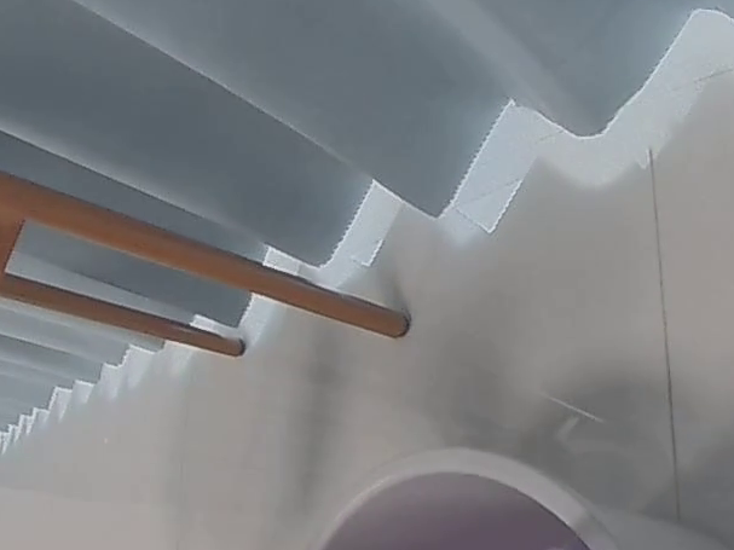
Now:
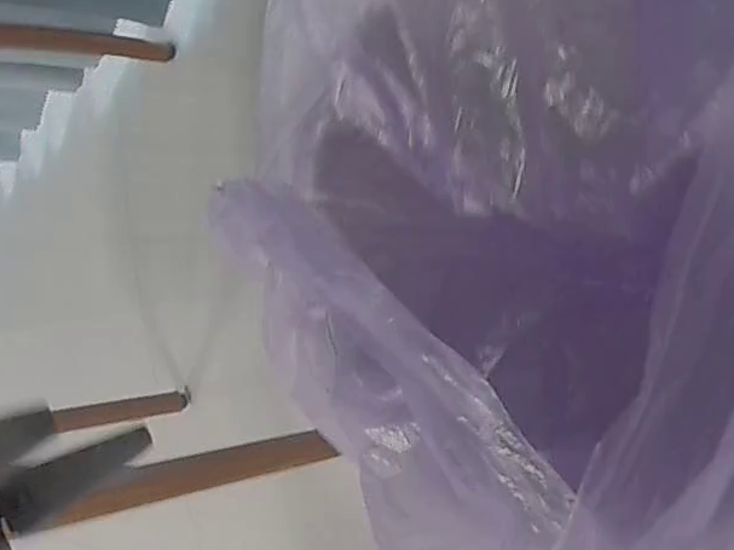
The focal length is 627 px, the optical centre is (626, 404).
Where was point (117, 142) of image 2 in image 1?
[182, 409]
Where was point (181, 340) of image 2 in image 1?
out of view
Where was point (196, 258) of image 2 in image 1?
[231, 537]
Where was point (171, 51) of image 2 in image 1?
[240, 347]
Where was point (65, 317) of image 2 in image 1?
[108, 537]
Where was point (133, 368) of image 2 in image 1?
out of view
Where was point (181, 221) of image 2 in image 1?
[224, 501]
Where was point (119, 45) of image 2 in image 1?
[193, 336]
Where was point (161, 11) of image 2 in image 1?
[237, 315]
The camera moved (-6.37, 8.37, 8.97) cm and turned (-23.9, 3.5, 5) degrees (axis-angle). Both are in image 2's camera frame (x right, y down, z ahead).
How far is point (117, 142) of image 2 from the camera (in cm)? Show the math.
In image 1: (182, 409)
Lens distortion: too large to triangulate
Estimated depth ≈ 66.8 cm
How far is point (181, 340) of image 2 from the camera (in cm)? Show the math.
In image 1: out of view, so can't triangulate
Estimated depth ≈ 67.2 cm
